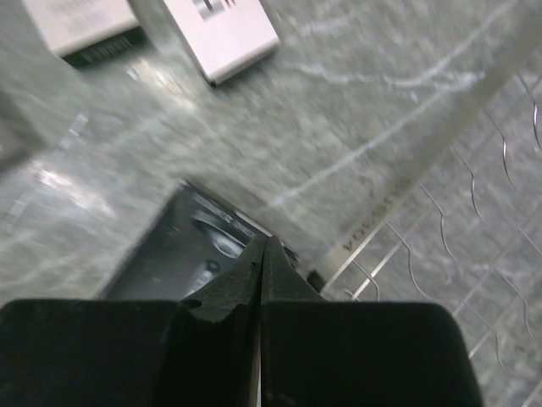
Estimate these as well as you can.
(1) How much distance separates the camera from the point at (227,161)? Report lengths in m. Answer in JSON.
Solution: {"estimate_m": 0.265}
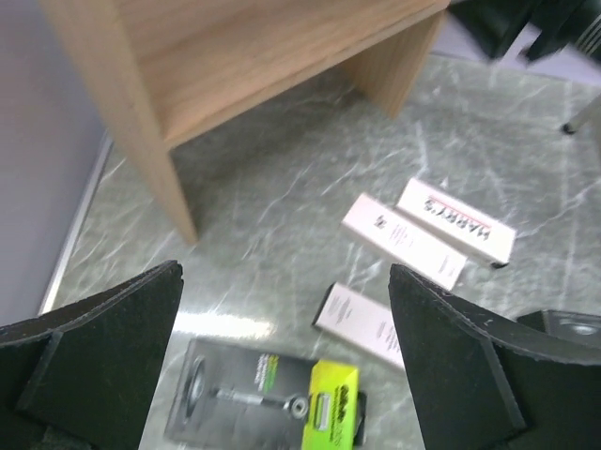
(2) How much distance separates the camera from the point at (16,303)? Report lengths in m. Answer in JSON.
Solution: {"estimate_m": 0.411}
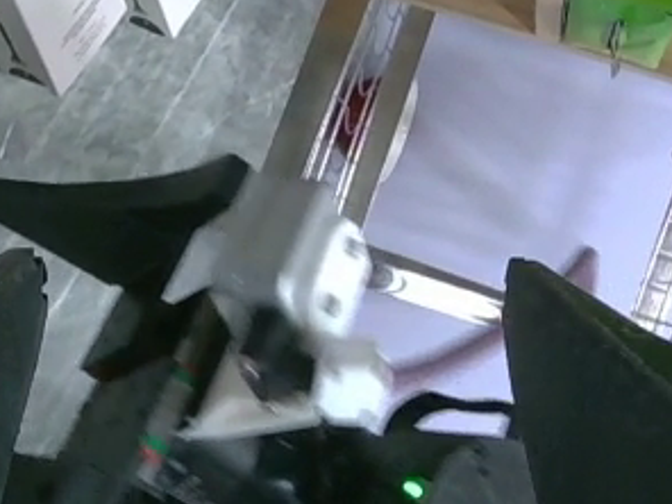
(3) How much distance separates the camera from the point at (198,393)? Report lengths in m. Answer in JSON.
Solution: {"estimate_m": 0.273}
